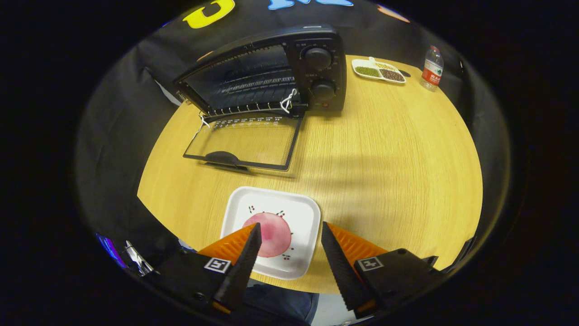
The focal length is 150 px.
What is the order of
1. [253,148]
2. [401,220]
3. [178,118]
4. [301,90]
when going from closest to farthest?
[401,220], [301,90], [253,148], [178,118]

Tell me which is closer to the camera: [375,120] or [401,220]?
[401,220]

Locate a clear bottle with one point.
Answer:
(432, 68)

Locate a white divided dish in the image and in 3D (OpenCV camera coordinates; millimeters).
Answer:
(379, 71), at (242, -305, 268)

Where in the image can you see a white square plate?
(298, 213)

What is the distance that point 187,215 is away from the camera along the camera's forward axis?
23.9 centimetres

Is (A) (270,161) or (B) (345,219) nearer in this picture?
(B) (345,219)

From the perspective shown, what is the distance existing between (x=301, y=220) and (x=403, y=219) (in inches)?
6.37

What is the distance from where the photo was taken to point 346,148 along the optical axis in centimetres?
22.2

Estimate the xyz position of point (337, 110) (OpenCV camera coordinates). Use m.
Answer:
(0.080, -0.114, 0.239)

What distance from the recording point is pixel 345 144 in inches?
8.82

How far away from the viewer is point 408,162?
0.19 meters

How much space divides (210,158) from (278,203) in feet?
0.49

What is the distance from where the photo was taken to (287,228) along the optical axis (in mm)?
192

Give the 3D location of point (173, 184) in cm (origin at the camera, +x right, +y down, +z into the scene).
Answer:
(-31.3, 5.6, 28.0)

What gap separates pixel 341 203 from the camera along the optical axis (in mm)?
193

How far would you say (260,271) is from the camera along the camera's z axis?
163mm

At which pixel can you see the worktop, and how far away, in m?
[385, 172], 0.193 m

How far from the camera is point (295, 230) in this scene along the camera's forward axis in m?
0.19

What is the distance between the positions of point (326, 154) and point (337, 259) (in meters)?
0.18

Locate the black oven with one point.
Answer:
(271,68)

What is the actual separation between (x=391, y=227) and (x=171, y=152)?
1.880ft
